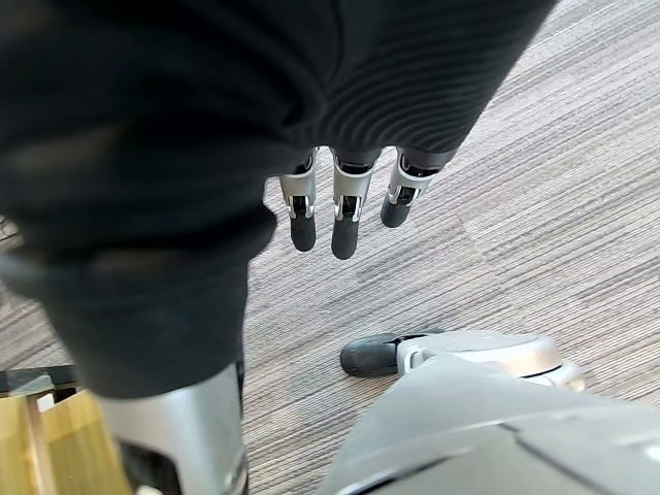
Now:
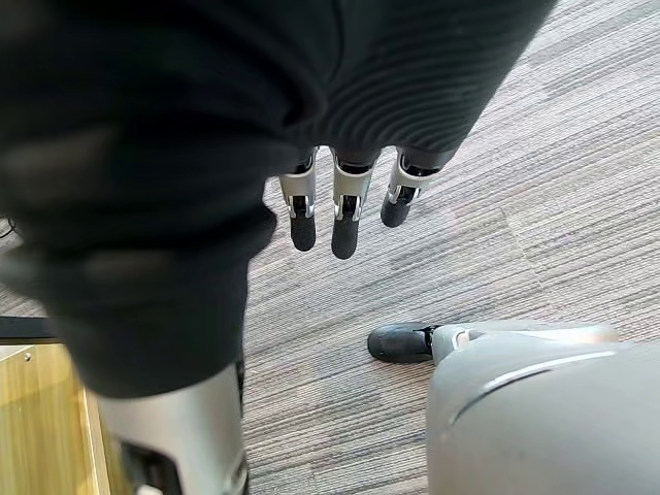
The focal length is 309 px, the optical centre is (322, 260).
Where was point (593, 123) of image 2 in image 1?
[536, 126]
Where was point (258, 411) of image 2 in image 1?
hidden
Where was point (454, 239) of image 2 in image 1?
[416, 248]
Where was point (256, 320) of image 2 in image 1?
hidden
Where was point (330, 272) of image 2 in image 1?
[297, 290]
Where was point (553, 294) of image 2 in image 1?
[514, 295]
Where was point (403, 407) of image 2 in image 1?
hidden
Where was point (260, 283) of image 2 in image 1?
hidden
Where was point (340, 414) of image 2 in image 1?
[318, 435]
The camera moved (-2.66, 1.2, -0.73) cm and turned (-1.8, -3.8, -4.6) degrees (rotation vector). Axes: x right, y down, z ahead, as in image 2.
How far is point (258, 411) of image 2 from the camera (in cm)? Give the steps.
Same point in image 1: hidden, so can't triangulate
Depth by eye ≈ 58.1 cm
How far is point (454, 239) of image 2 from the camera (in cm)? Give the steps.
Same point in image 1: (416, 248)
Lens distortion: small
Corrected for the turn = (416, 248) rotated by (1.8, 3.8, 4.6) degrees = (440, 246)
Shift in x = 440 − 454 = -14 px
Pixels from centre = 440 − 322 = 118 px
Depth = (focal length × move right − pixels from centre × move ahead) ÷ shift = (309 × (-2.66) − 118 × (-0.73)) ÷ (-14) = (-821.94 − (-86.14)) ÷ (-14) = -735.8 ÷ (-14) = 52.6 cm
